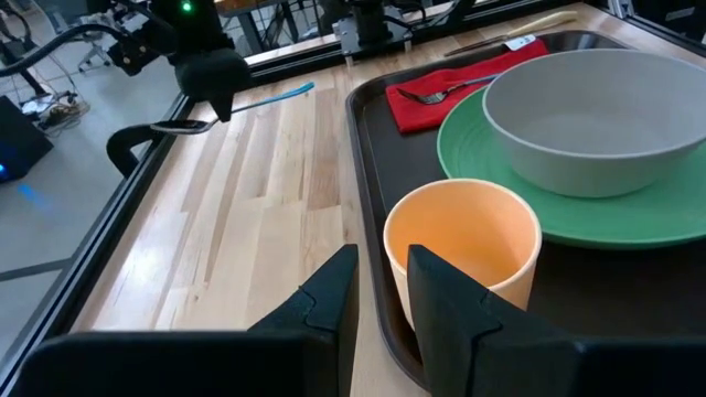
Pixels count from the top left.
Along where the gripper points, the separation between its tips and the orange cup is 5.2 in.
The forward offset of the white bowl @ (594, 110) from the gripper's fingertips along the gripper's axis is 10.8 in.
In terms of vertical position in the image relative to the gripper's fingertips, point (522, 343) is further down.
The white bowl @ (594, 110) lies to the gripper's right.
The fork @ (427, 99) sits 16.1 in from the gripper's fingertips.
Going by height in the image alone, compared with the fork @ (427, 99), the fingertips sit lower.
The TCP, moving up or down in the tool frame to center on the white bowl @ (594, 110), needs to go 0.8 in up.
